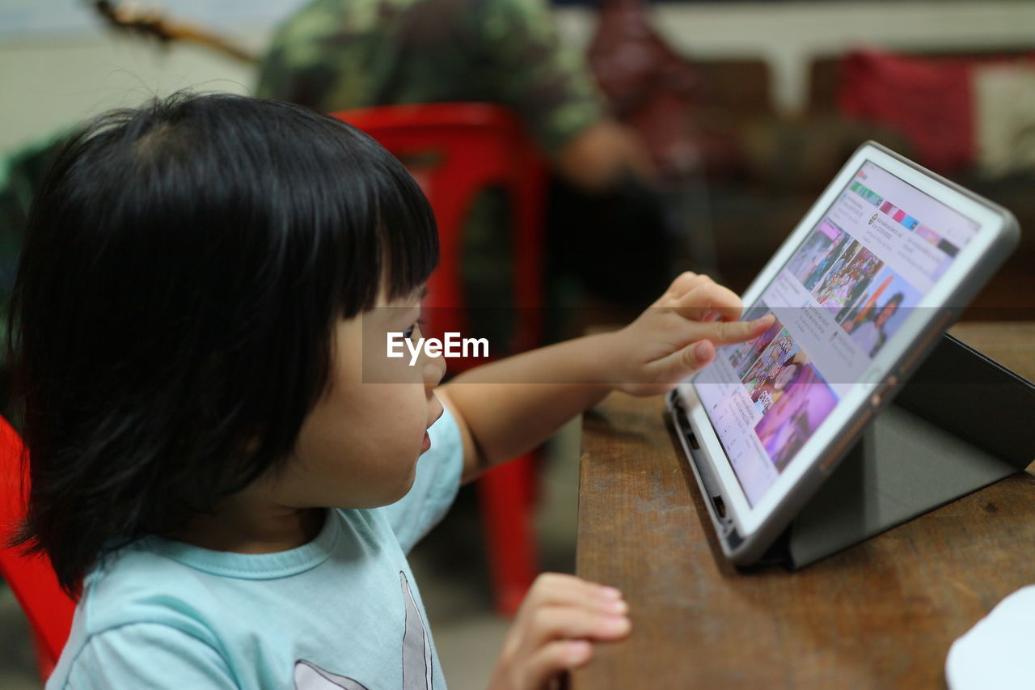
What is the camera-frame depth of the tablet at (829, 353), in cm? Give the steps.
Edges: (864, 143), (861, 540)
Physical size across the line of sight ≈ 21.6 cm
Apparent size = sqrt((864 - 861)^2 + (540 - 143)^2) = 397 px
Focal length ≈ 910 px
Depth = focal length * physical size / apparent size = 910 * 21.6 / 397 = 49.5 cm
